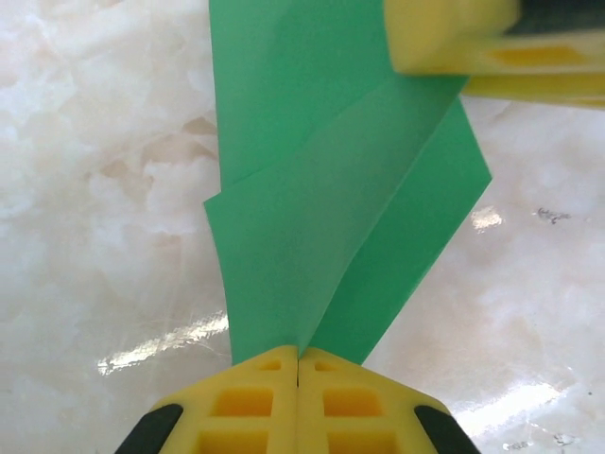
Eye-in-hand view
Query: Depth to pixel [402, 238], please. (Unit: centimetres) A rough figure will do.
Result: About 14cm
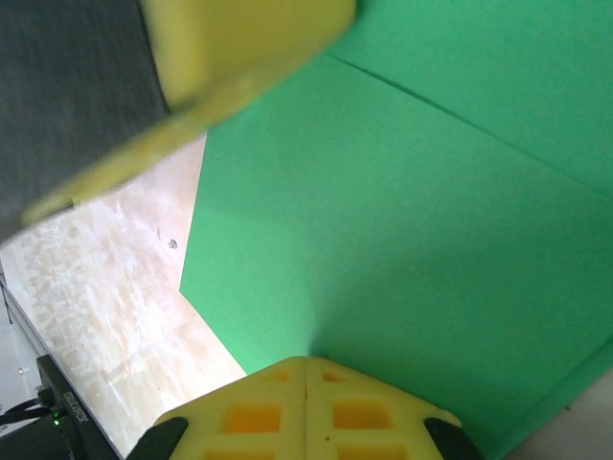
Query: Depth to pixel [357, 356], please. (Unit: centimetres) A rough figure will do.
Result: About 8cm
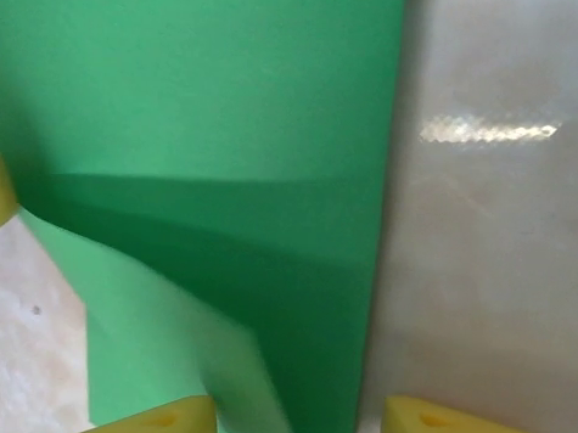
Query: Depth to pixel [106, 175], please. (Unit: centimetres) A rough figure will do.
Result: About 12cm
